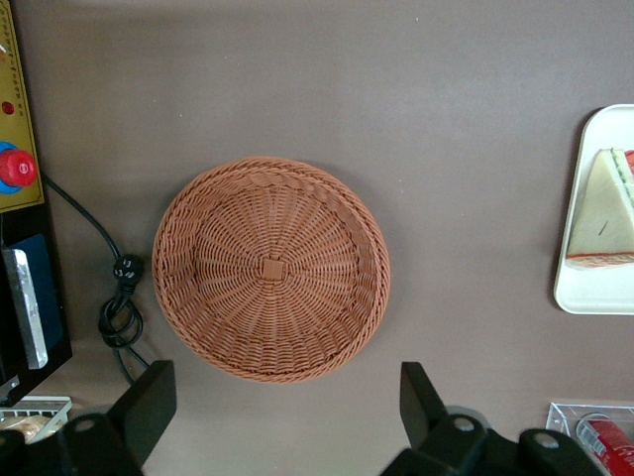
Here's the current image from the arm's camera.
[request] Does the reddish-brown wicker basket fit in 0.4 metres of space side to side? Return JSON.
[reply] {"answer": true}
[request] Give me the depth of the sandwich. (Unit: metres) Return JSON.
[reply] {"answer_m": 0.449}
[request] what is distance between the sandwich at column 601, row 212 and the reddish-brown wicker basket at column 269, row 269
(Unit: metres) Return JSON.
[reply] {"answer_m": 0.408}
